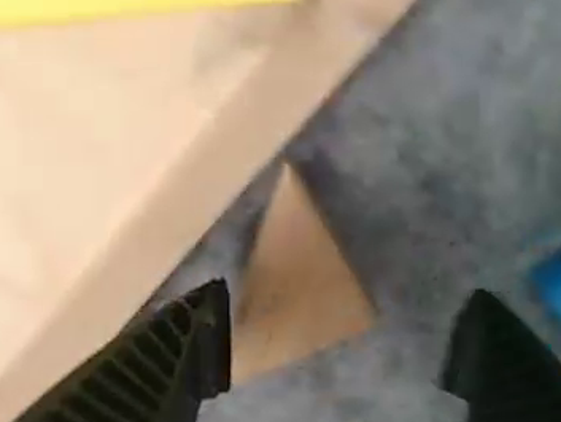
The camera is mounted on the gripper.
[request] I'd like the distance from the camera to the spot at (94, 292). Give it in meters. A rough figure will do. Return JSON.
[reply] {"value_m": 0.12}
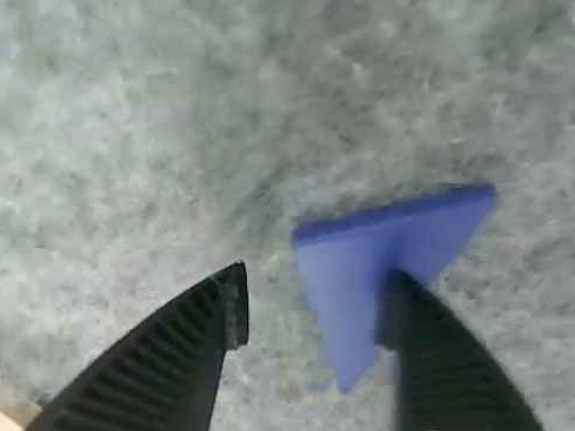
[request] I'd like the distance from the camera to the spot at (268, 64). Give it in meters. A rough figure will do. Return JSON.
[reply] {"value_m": 0.11}
